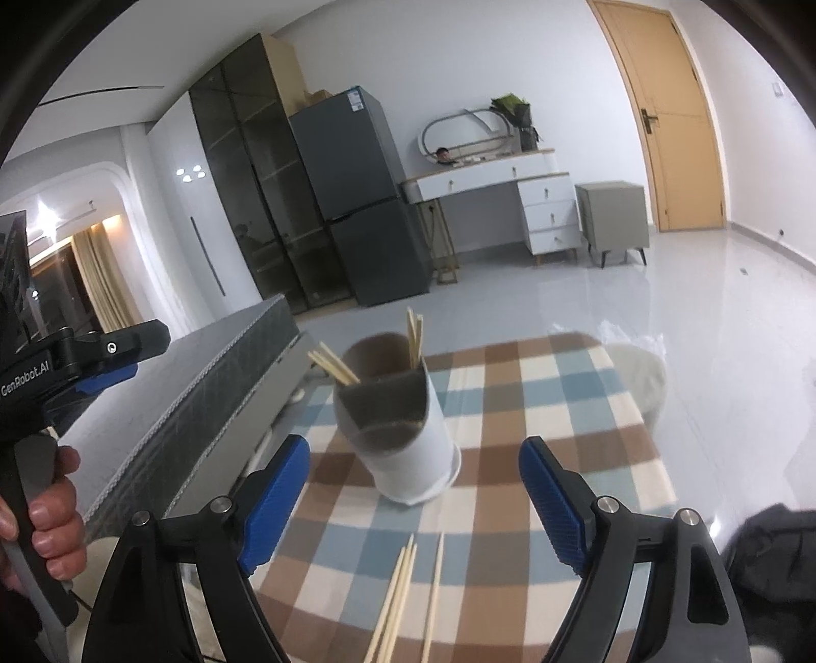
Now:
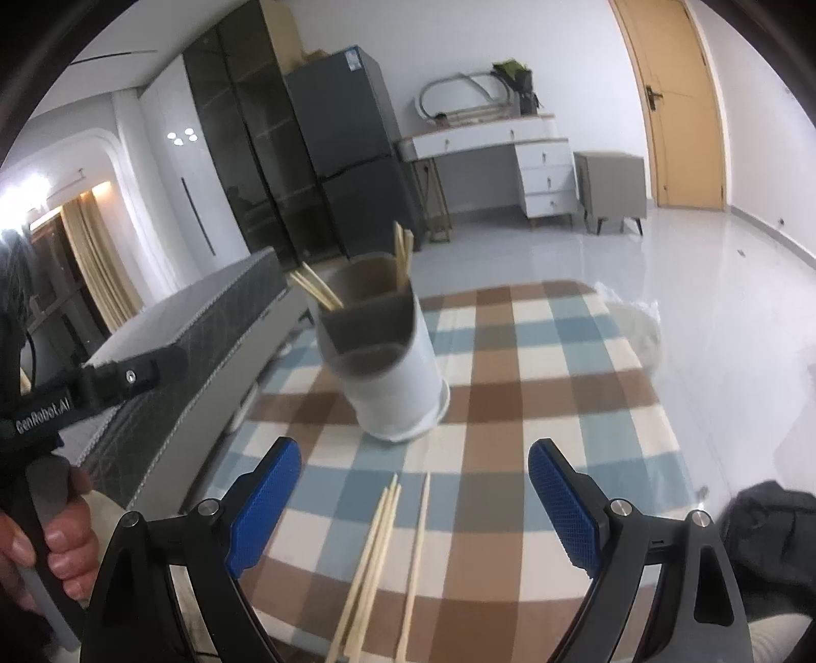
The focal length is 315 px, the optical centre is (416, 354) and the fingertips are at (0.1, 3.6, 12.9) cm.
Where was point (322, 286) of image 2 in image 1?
[337, 363]
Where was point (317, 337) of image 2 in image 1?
[333, 402]
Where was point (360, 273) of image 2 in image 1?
[374, 350]
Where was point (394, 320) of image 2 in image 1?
[408, 398]
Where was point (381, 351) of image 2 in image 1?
[397, 428]
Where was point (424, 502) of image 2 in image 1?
[439, 560]
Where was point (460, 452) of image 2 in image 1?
[471, 513]
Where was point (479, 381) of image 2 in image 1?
[489, 444]
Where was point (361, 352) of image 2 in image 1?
[378, 428]
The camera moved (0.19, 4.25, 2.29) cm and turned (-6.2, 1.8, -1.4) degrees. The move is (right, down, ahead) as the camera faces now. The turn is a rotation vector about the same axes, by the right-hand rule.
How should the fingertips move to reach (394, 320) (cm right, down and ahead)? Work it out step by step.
Same point in image 1: (408, 398)
Lens distortion: small
Corrected for the turn = (408, 398) rotated by (6.2, -1.8, 1.4) degrees = (398, 363)
Disparity in y = 363 − 320 = 43 px
Pixels from centre = 363 − 354 = 9 px
Depth = (focal length × move down − pixels from centre × move ahead) / disparity = (315 × 4.25 − 9 × 2.29) / 43 = (1338.75 − 20.61) / 43 = 1318.14 / 43 = 30.7 cm
Right of the camera = (x − centre x) × depth / focal length = (394 − 416) × 30.7 / 315 = -2.1 cm
Down from the camera = (y − centre y) × depth / focal length = (320 − 354) × 30.7 / 315 = -3.3 cm
Offset = (right, down, depth) − fingertips = (-2.1, -3.3, 30.7) − (0.1, 3.6, 12.9) = (-2.2, -6.9, 17.8) cm
Between the fingers? no
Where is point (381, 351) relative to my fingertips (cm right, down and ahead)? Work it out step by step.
Same point in image 1: (397, 428)
Lens distortion: small
Corrected for the turn = (397, 428) rotated by (6.2, -1.8, 1.4) degrees = (386, 392)
Disparity in y = 392 − 351 = 41 px
Pixels from centre = 392 − 354 = 38 px
Depth = (focal length × move down − pixels from centre × move ahead) / disparity = (315 × 4.25 − 38 × 2.29) / 41 = (1338.75 − 87.02) / 41 = 1251.73 / 41 = 30.5 cm
Right of the camera = (x − centre x) × depth / focal length = (381 − 416) × 30.5 / 315 = -3.4 cm
Down from the camera = (y − centre y) × depth / focal length = (351 − 354) × 30.5 / 315 = -0.3 cm
Offset = (right, down, depth) − fingertips = (-3.4, -0.3, 30.5) − (0.1, 3.6, 12.9) = (-3.5, -3.9, 17.6) cm
Between the fingers? no
